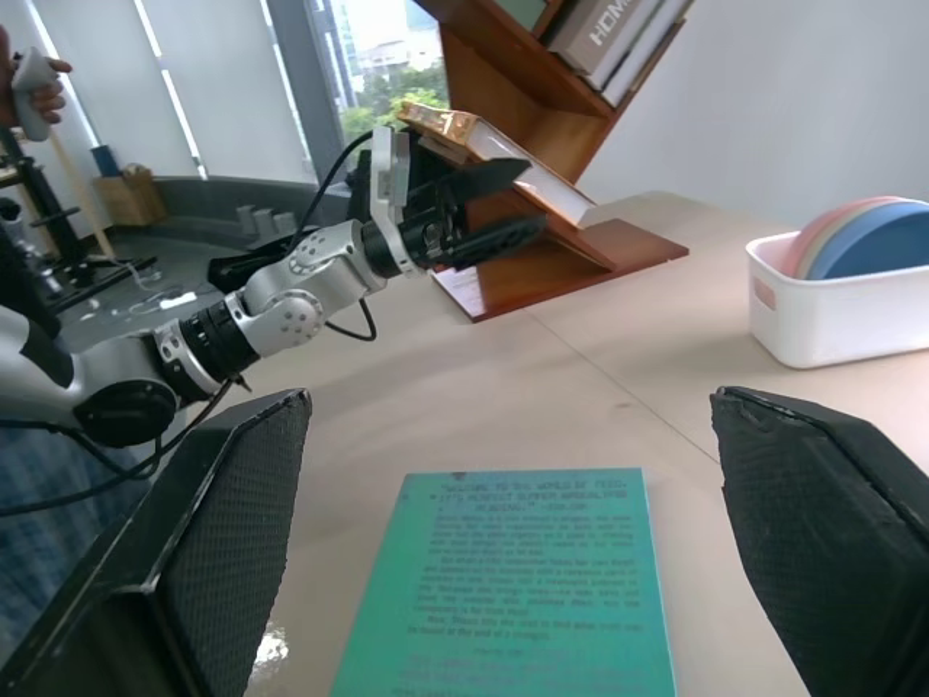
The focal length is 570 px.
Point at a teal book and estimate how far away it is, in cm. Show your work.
Pixel: (514, 587)
Opposite edges: (369, 583), (658, 583)
Apparent span = 658 - 369 = 289 px
Actual span: about 15.2 cm
Distance from the camera = focal length * actual span / apparent span = 570 * 15.2 / 289 = 30.0 cm
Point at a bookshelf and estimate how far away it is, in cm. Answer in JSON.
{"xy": [575, 127], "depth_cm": 63.9}
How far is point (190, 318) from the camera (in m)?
0.419
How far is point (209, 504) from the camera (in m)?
0.065
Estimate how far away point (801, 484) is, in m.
0.073
